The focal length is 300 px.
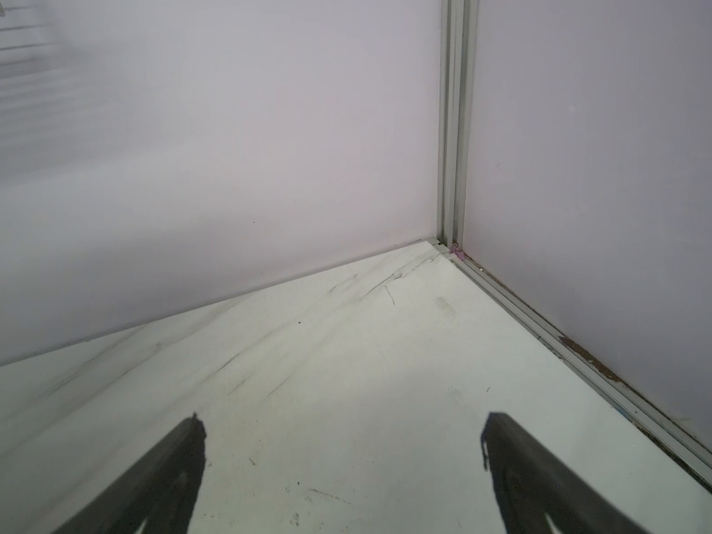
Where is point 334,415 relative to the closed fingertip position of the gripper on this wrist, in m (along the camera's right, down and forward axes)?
(-0.015, 0.074, 0.171)

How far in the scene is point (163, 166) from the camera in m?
0.35

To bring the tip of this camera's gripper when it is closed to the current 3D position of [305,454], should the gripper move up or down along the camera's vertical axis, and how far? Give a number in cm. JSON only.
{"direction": "down", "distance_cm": 9.2}

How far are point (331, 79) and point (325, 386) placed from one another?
33.8 cm

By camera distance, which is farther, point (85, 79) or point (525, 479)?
point (85, 79)

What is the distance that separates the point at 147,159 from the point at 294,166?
0.18 meters

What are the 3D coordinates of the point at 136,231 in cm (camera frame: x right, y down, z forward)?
(-28.7, -4.4, 37.6)

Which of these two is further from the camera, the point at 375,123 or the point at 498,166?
the point at 375,123

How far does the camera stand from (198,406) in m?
0.29

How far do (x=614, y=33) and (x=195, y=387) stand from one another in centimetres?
46.1

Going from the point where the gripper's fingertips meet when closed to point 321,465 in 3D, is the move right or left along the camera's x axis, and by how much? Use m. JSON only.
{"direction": "left", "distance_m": 0.023}

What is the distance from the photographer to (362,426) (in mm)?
257

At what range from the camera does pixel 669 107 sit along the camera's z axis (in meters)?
0.21

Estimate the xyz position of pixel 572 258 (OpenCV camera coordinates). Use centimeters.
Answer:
(22.4, -0.9, 32.2)

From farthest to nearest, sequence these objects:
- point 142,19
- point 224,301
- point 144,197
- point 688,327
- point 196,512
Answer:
point 224,301, point 144,197, point 142,19, point 688,327, point 196,512

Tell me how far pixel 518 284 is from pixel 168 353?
0.45 meters

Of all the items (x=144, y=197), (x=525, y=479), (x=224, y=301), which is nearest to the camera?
(x=525, y=479)

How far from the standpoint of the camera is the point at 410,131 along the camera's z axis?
17.12 inches

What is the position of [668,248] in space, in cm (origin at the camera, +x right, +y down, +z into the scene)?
(23.8, -1.3, 24.1)

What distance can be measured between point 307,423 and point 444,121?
395mm

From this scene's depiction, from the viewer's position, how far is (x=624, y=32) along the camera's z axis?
22.4cm

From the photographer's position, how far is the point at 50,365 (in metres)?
0.35

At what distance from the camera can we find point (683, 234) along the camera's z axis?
0.23m

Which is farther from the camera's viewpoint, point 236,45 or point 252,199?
point 252,199

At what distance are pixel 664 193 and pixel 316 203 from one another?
356mm

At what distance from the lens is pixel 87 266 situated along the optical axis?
375 mm

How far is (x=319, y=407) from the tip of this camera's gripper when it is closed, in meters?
0.19
